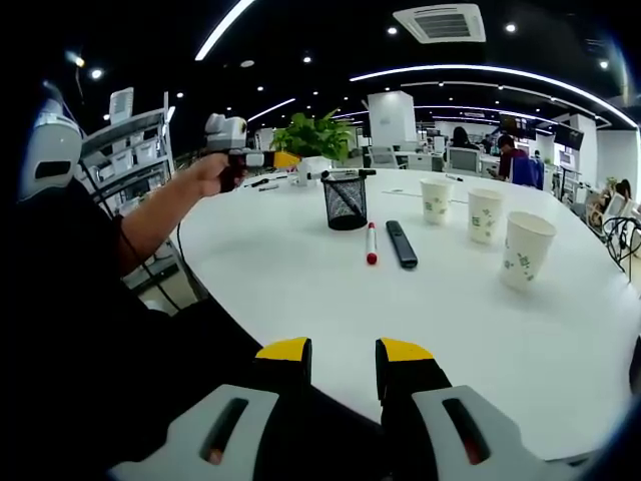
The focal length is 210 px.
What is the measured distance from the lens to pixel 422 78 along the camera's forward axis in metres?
3.58

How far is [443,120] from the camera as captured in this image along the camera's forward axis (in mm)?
4862

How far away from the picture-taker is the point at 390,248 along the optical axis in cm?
32.3

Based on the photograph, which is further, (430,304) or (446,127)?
(446,127)

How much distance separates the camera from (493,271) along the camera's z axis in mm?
230

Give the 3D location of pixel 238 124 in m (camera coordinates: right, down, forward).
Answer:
(-0.185, -0.226, 0.319)

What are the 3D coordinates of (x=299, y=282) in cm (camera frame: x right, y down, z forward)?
(-4.7, 4.8, 26.6)

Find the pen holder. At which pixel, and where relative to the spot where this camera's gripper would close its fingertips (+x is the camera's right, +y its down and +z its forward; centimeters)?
(346, 203), offset (0.5, -13.1, 25.5)

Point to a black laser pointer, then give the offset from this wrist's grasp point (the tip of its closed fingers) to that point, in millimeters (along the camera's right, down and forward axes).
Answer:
(402,244), offset (86, -57, 177)

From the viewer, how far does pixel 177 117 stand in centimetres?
309.4

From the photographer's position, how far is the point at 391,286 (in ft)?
0.79

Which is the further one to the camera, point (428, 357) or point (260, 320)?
point (260, 320)

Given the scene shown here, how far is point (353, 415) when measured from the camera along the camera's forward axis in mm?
115

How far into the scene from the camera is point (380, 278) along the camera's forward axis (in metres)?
0.26

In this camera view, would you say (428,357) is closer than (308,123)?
Yes

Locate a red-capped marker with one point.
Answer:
[372,244]

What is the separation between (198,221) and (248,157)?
453 millimetres

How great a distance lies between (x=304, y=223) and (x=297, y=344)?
0.38 m

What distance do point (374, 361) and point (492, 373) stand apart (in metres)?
0.10

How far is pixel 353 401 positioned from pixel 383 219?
1.198ft

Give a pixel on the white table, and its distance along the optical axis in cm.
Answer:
[300,292], 24.8 cm
